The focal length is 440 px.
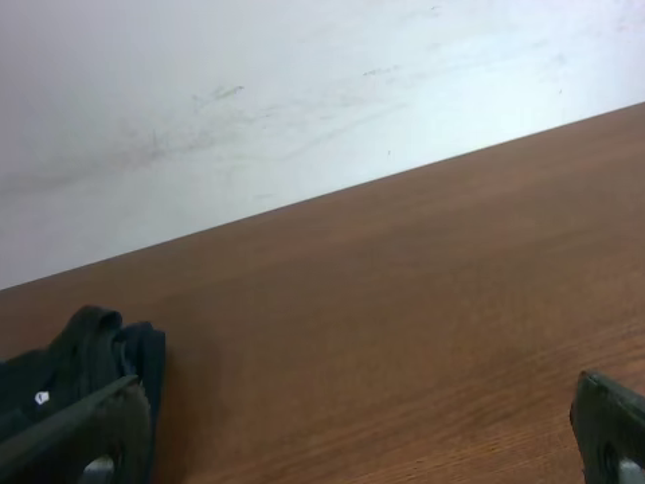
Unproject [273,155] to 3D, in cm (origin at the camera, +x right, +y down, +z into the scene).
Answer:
(-6.5, -11.8, 60.5)

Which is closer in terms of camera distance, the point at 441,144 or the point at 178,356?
the point at 178,356

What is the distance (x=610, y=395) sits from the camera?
0.076 metres

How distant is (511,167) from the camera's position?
21.68 inches

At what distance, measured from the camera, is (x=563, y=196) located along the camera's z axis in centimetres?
45.7

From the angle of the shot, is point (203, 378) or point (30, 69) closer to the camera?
point (203, 378)

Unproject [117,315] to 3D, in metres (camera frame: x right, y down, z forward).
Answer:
(-0.171, 0.062, 0.383)

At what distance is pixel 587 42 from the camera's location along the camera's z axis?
57.4 cm

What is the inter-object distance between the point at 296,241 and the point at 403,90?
25.2 cm

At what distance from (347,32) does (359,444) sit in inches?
18.71

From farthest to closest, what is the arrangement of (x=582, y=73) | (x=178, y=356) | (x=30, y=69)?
(x=582, y=73)
(x=30, y=69)
(x=178, y=356)

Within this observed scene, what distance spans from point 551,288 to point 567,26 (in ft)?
1.393

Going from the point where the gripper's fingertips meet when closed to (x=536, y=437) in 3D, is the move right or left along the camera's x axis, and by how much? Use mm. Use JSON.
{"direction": "right", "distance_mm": 119}

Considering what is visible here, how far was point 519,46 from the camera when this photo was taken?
1.869 ft

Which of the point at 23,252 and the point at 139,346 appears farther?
the point at 23,252

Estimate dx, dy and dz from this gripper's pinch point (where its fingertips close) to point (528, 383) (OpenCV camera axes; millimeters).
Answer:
(129, 61, 184)

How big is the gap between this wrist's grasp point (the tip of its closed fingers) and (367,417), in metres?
0.218

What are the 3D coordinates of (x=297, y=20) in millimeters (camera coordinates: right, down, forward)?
(-29, -270, 536)

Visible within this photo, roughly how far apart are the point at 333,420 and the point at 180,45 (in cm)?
46.3

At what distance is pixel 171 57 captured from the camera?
542mm

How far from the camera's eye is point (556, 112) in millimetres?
614

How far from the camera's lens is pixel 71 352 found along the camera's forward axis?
1.125 ft

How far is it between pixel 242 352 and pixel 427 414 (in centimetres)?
17.7

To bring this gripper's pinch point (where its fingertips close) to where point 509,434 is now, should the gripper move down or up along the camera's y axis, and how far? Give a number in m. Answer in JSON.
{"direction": "down", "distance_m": 0.083}

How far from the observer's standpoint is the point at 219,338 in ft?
1.368

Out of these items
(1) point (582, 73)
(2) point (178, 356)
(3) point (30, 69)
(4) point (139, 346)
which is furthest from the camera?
(1) point (582, 73)

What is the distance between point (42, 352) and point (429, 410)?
0.300 metres
